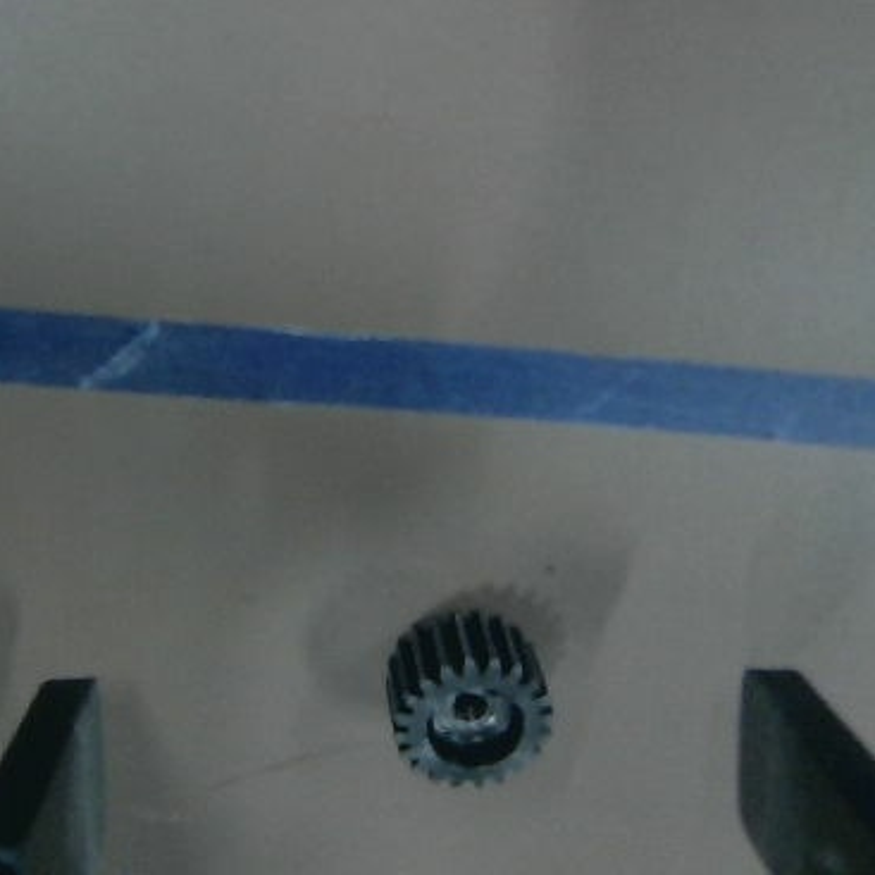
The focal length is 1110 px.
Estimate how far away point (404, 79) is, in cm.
12.7
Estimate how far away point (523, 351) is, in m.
0.140
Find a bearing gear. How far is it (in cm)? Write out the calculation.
Location: (468, 694)
Edge pixels: (451, 613), (485, 781)
Apparent size = sqrt((485 - 451)^2 + (781 - 613)^2) = 171 px
Physical size ≈ 2.5 cm
Distance from the camera = focal length * physical size / apparent size = 1110 * 2.5 / 171 = 16.2 cm
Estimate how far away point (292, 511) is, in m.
0.147
